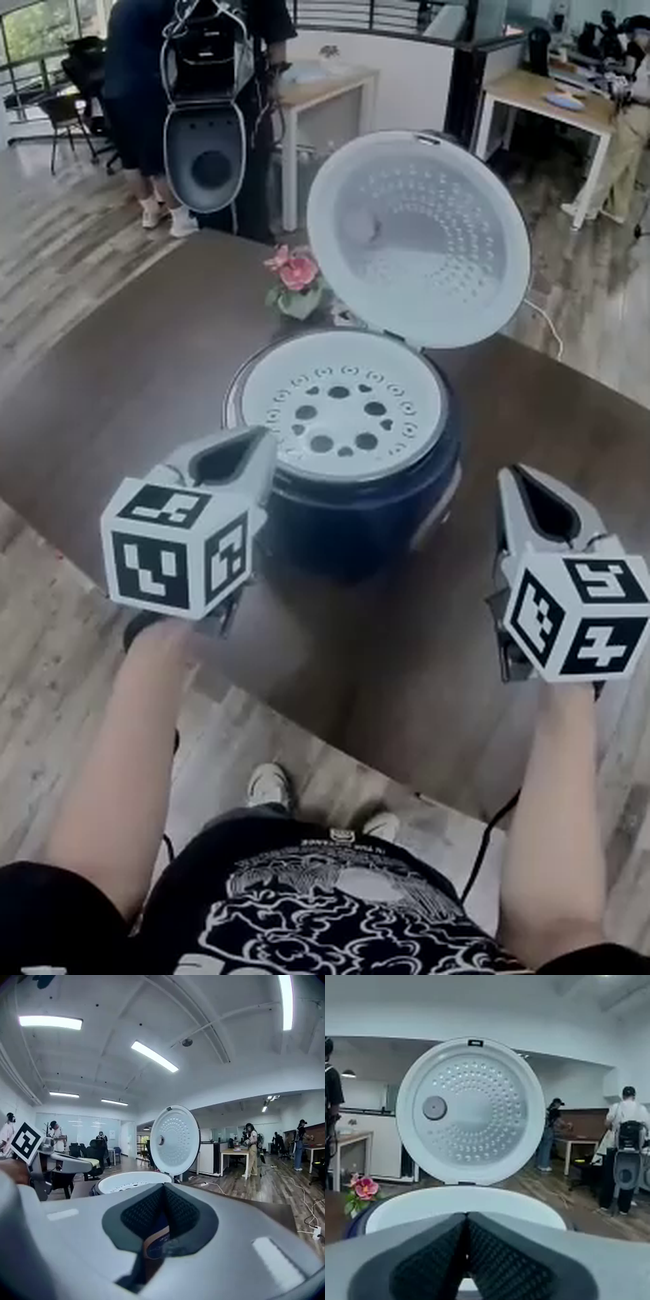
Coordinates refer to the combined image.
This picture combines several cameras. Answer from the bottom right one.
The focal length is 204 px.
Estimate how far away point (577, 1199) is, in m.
2.663
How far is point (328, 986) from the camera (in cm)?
303.2
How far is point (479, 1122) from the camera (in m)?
0.370
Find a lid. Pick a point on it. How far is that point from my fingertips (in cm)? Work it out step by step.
Where the fingertips would meet: pixel (474, 1203), depth ≈ 11.0 cm
Lid: pixel (469, 1103), depth ≈ 37.2 cm
Forward = object depth - fingertip depth = 37.2 - 11.0 = 26.2 cm
Right of the fingertips ≈ 0.8 cm
Down from the fingertips ≈ -6.3 cm
Straight-line distance = sqrt(forward^2 + right^2 + down^2) = sqrt(26.2^2 + 0.8^2 + (-6.3)^2) = 27.0 cm
